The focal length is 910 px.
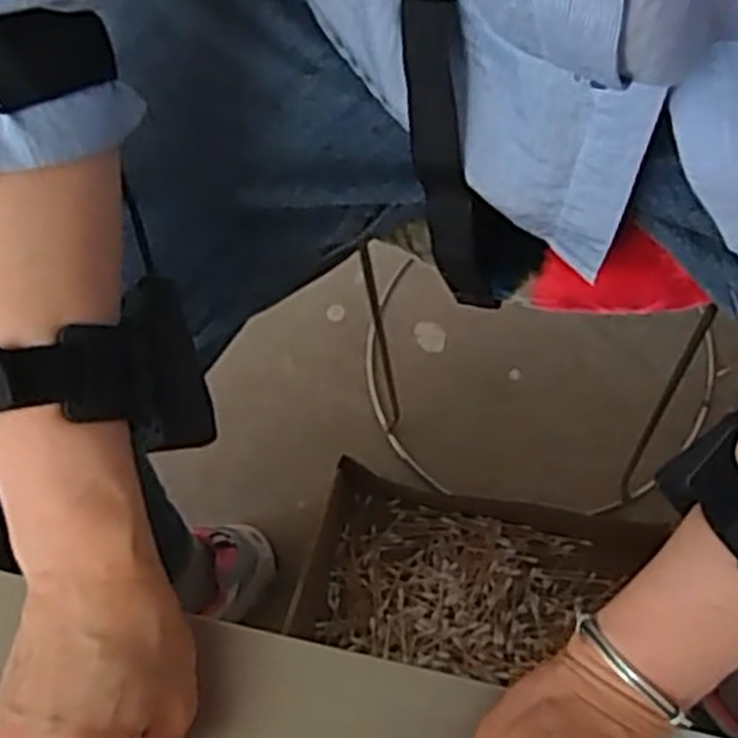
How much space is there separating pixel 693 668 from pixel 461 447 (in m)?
0.593

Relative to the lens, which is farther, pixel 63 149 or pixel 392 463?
pixel 392 463

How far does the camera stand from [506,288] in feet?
1.668

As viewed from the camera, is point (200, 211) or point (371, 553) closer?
point (200, 211)

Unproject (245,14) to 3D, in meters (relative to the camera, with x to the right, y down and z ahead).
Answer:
(-0.056, -0.161, 0.445)

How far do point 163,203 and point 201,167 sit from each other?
2.4 centimetres

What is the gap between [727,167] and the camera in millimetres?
375

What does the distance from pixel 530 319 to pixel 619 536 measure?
0.819 ft

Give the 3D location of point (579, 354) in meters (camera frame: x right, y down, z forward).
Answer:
(0.222, -0.013, 0.954)

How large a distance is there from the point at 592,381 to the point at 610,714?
64.5 centimetres

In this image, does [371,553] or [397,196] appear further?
[371,553]

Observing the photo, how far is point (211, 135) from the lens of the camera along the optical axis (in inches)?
17.56

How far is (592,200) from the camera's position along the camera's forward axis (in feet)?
1.360

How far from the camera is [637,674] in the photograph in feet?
1.077

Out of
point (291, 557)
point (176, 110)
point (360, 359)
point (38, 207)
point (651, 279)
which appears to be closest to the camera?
point (38, 207)

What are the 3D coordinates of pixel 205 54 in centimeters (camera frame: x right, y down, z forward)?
(-7.4, -14.3, 44.5)

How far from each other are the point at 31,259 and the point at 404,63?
17.4cm

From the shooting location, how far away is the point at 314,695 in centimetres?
39.0

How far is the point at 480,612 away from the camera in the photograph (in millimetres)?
819

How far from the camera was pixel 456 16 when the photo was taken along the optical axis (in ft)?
1.268

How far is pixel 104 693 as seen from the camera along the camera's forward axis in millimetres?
325

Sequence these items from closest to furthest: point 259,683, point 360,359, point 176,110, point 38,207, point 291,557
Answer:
point 38,207 < point 259,683 < point 176,110 < point 291,557 < point 360,359

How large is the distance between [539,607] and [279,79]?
0.561 metres
